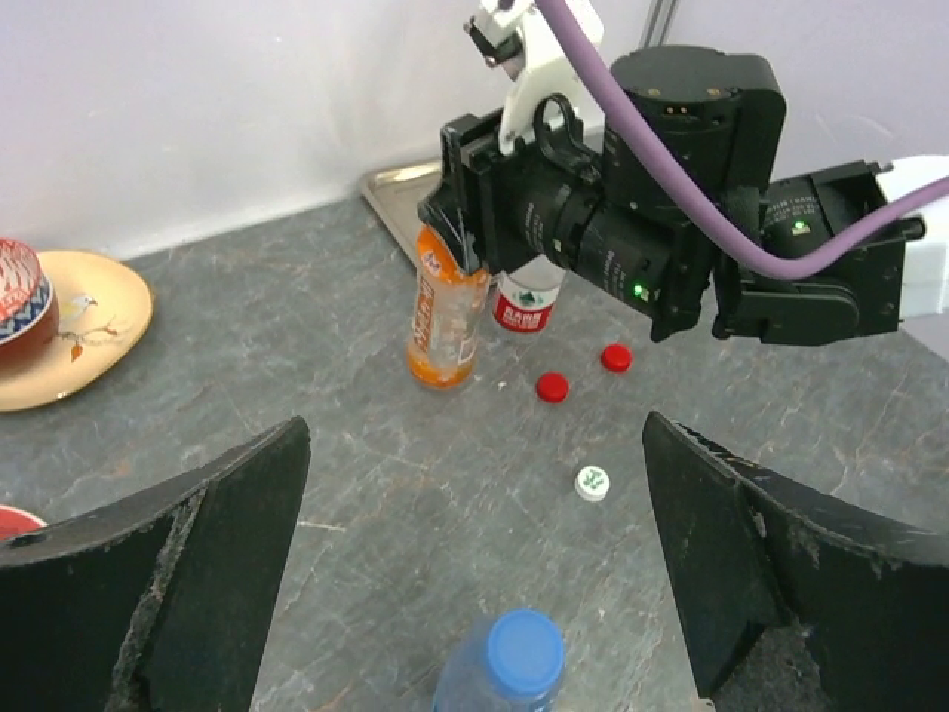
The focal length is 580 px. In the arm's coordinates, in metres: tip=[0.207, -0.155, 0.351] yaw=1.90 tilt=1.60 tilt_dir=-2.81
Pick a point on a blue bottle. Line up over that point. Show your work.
Blue bottle: at (506, 668)
Where the gripper would land: (431, 703)
Gap right in the image ≈ 0.024 m
Gap up in the image ≈ -0.027 m (measured in the arm's xy plane; from this camera angle, the point appears above the landing spot)
Image right, in the arm's axes = (cos(yaw), sin(yaw)) = (cos(1.90), sin(1.90)) = (-0.323, 0.946)
Image up, in the arm's axes = (-sin(yaw), cos(yaw)) = (-0.946, -0.323)
Move = gap right × image right + gap up × image up = 0.024 × (-0.323, 0.946) + (-0.027) × (-0.946, -0.323) = (0.018, 0.031) m
Goal = tip + move = (0.207, -0.155) + (0.018, 0.031) = (0.225, -0.124) m
Distance to move = √(0.018² + 0.031²) = 0.036 m
Already lined up (within 0.02 m)? 0.036 ≥ 0.02, so no
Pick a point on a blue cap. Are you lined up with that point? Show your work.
Blue cap: at (525, 644)
Where the gripper would land: (431, 703)
Gap right in the image ≈ 0.032 m
Gap up in the image ≈ -0.018 m (measured in the arm's xy plane; from this camera angle, the point appears above the landing spot)
Image right, in the arm's axes = (cos(yaw), sin(yaw)) = (cos(1.90), sin(1.90)) = (-0.323, 0.946)
Image up, in the arm's axes = (-sin(yaw), cos(yaw)) = (-0.946, -0.323)
Move = gap right × image right + gap up × image up = 0.032 × (-0.323, 0.946) + (-0.018) × (-0.946, -0.323) = (0.007, 0.036) m
Goal = tip + move = (0.207, -0.155) + (0.007, 0.036) = (0.214, -0.119) m
Distance to move = √(0.007² + 0.036²) = 0.037 m
Lined up (within 0.02 m)? 0.037 ≥ 0.02, so no
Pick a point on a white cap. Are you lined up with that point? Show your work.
White cap: at (590, 482)
Where the gripper would land: (431, 703)
Gap right in the image ≈ 0.134 m
Gap up in the image ≈ 0.177 m
Image right, in the arm's axes = (cos(yaw), sin(yaw)) = (cos(1.90), sin(1.90)) = (-0.323, 0.946)
Image up, in the arm's axes = (-sin(yaw), cos(yaw)) = (-0.946, -0.323)
Move = gap right × image right + gap up × image up = 0.134 × (-0.323, 0.946) + 0.177 × (-0.946, -0.323) = (-0.211, 0.070) m
Goal = tip + move = (0.207, -0.155) + (-0.211, 0.070) = (-0.004, -0.085) m
Distance to move = √((-0.211)² + 0.070²) = 0.222 m
Lined up (within 0.02 m)? 0.222 ≥ 0.02, so no
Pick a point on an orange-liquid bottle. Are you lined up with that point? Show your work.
Orange-liquid bottle: at (450, 300)
Where the gripper would land: (431, 703)
Gap right in the image ≈ -0.005 m (measured in the arm's xy plane; from this camera angle, the point appears right of the landing spot)
Gap up in the image ≈ 0.249 m
Image right, in the arm's axes = (cos(yaw), sin(yaw)) = (cos(1.90), sin(1.90)) = (-0.323, 0.946)
Image up, in the arm's axes = (-sin(yaw), cos(yaw)) = (-0.946, -0.323)
Move = gap right × image right + gap up × image up = -0.005 × (-0.323, 0.946) + 0.249 × (-0.946, -0.323) = (-0.234, -0.085) m
Goal = tip + move = (0.207, -0.155) + (-0.234, -0.085) = (-0.027, -0.240) m
Distance to move = √((-0.234)² + (-0.085)²) = 0.249 m
Lined up (within 0.02 m)? 0.249 ≥ 0.02, so no
